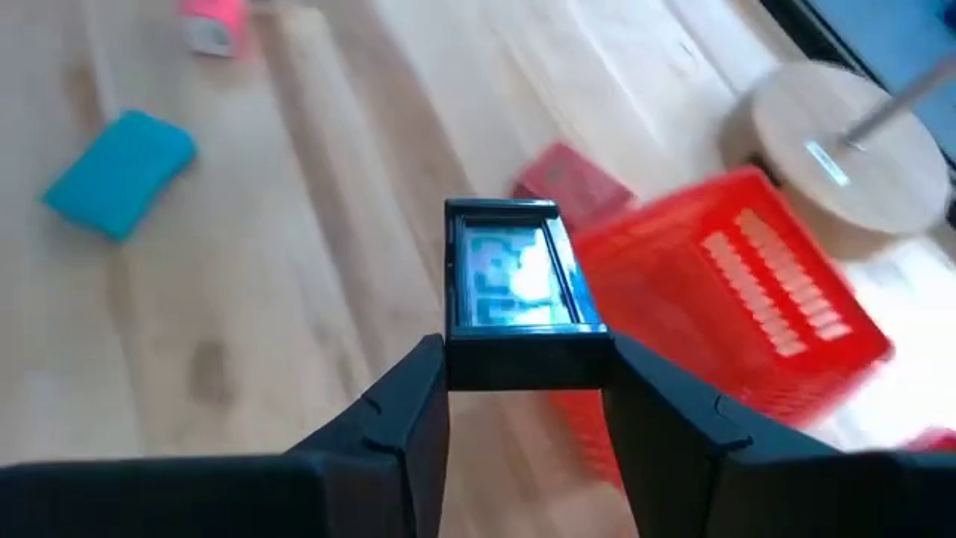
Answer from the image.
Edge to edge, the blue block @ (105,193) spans 3.9 centimeters.
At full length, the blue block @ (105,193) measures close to 6.3 centimeters.
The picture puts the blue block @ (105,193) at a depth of 22.4 centimeters.
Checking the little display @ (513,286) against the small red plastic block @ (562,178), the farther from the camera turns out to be the small red plastic block.
